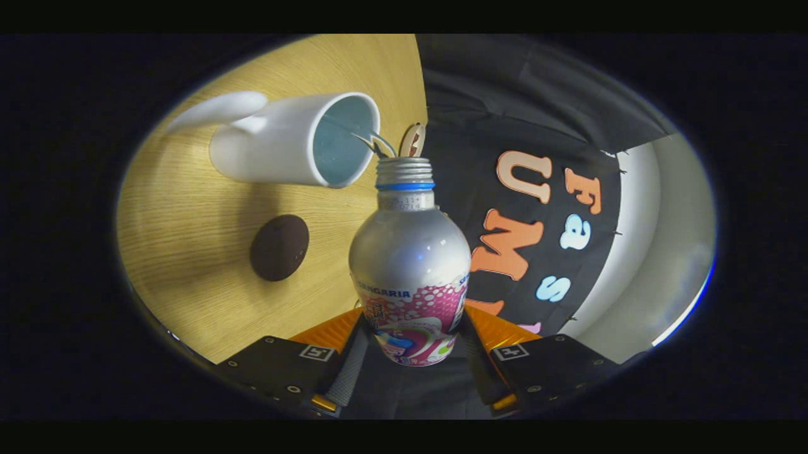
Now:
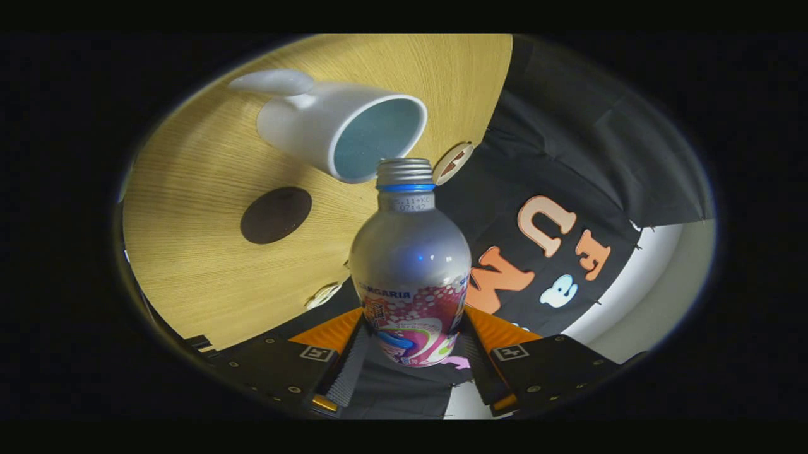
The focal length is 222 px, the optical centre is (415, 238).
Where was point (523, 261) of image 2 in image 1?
[525, 215]
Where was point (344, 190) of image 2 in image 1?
[329, 202]
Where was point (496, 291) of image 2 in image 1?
[516, 250]
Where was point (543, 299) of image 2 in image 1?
[564, 244]
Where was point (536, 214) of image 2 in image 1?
[513, 168]
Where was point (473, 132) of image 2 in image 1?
[416, 113]
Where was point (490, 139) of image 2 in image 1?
[434, 115]
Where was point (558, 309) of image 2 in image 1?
[584, 250]
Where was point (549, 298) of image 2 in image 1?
[569, 242]
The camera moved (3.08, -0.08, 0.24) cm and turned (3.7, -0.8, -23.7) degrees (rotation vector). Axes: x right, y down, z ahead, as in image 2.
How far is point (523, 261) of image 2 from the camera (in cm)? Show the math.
Same point in image 1: (525, 215)
Lens distortion: too large to triangulate
Depth by eye: about 84.9 cm
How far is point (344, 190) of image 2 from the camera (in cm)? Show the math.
Same point in image 1: (329, 202)
Lens distortion: too large to triangulate
Depth by eye: about 40.5 cm
